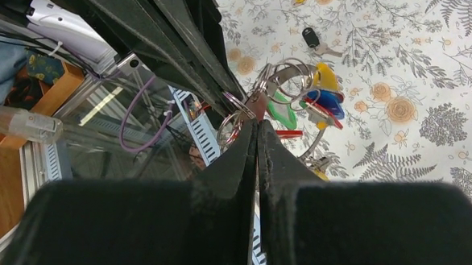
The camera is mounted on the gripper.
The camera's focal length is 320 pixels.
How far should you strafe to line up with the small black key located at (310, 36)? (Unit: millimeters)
90 millimeters to the right
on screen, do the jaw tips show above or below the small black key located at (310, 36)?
Below
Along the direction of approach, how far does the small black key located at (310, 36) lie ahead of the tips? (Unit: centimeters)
Around 35.7 centimeters
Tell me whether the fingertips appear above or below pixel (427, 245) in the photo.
Above
